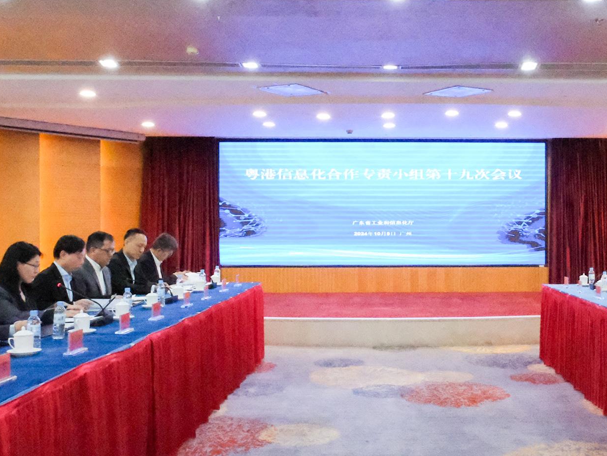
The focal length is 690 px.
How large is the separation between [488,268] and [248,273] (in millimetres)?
3613

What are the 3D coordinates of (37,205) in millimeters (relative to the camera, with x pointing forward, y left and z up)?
(9191, 3201, 274)

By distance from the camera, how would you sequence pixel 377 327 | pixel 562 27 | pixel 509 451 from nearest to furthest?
pixel 509 451, pixel 562 27, pixel 377 327

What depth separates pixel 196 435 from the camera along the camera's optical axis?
4300 millimetres

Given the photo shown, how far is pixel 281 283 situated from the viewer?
10.6 meters

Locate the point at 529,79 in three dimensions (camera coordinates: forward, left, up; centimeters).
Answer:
(598, -207, 132)

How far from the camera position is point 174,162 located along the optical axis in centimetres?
1067

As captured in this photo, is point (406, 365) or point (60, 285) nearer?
point (60, 285)

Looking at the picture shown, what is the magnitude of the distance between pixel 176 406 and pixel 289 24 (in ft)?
8.26

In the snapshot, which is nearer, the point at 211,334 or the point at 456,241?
the point at 211,334

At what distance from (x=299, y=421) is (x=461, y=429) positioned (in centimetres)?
105

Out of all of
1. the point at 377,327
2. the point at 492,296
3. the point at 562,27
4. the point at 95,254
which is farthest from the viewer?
the point at 492,296

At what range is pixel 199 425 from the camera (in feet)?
14.6

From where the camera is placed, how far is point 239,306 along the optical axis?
5.86m

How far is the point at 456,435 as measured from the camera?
159 inches

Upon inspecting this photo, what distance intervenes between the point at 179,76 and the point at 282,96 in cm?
114

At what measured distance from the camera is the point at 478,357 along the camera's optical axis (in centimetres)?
662

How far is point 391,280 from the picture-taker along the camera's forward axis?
1025cm

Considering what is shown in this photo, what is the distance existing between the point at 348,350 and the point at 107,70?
11.4 feet

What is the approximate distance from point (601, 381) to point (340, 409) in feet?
5.84

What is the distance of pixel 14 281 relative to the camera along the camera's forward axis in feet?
14.2

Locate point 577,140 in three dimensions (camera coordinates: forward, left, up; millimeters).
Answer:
(9953, -4191, 1308)

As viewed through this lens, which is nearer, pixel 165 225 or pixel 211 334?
pixel 211 334
